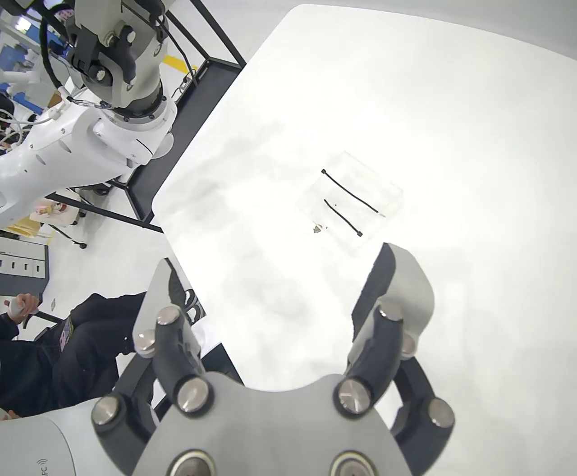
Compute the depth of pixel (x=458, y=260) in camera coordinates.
9 inches.

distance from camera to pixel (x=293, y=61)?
17 inches.

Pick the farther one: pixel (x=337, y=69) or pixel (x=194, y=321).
Pixel (x=194, y=321).

